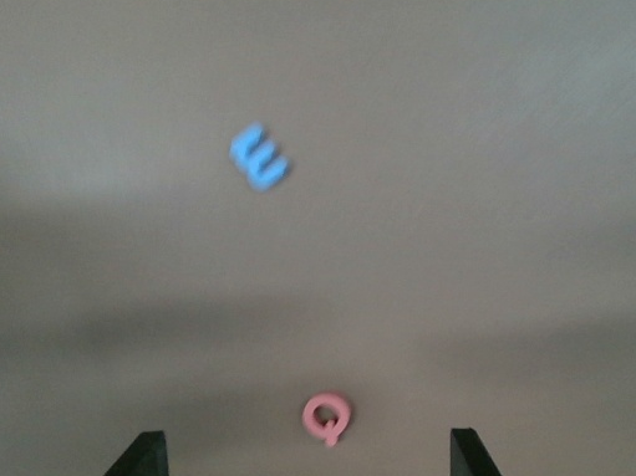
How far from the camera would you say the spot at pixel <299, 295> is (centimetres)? That's 33.8 cm.
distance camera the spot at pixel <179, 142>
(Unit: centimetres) Roughly 34.2 cm.
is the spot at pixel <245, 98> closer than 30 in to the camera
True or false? True
